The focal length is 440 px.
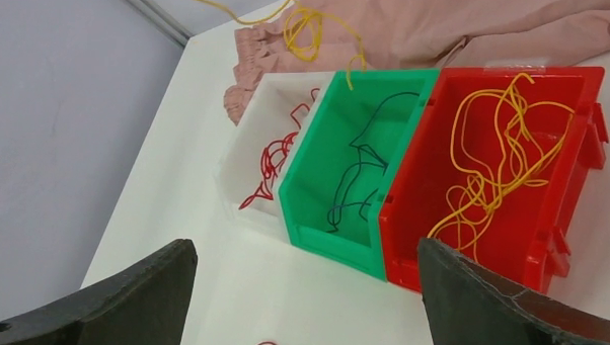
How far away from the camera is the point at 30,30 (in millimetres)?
765

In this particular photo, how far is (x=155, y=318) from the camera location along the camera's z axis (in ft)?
0.358

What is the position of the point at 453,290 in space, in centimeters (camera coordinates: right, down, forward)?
(3.8, 3.1, 11.1)

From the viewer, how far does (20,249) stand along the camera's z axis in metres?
0.725

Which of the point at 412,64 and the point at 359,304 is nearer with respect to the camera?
the point at 359,304

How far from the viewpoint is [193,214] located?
64.3 cm

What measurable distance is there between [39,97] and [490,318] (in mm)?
858

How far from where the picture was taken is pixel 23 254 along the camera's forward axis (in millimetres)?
728

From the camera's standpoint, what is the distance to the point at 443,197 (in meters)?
0.387

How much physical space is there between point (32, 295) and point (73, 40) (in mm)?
467

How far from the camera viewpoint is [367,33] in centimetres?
55.4

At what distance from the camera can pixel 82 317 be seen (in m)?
0.080

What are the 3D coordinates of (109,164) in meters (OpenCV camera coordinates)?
(-0.377, -0.015, 0.849)

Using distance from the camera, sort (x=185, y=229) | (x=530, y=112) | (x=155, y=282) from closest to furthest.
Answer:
(x=155, y=282)
(x=530, y=112)
(x=185, y=229)

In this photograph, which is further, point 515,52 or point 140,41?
point 140,41

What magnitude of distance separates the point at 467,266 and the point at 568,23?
356mm

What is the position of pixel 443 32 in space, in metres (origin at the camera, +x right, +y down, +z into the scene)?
(0.144, -0.145, 0.463)

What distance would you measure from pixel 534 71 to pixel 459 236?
140 millimetres

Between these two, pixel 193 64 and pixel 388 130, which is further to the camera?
pixel 193 64

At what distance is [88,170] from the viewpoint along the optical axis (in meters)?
0.820

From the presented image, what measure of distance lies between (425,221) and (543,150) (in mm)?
108

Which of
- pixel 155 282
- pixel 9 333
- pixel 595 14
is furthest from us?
pixel 595 14

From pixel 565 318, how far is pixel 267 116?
0.485m
